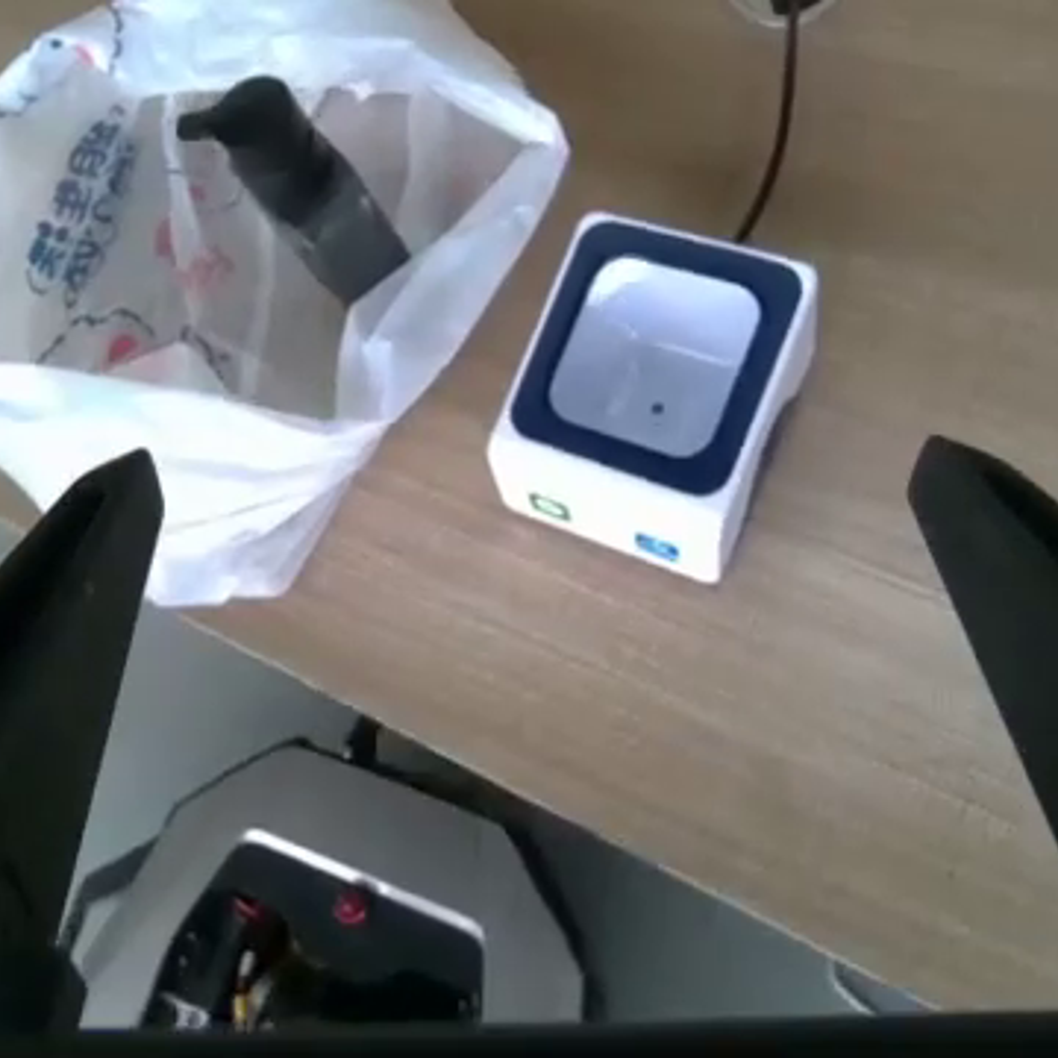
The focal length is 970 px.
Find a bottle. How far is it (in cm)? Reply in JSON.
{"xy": [304, 186], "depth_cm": 35.6}
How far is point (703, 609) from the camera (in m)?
0.380
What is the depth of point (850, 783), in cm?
35.0
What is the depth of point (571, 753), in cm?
37.7
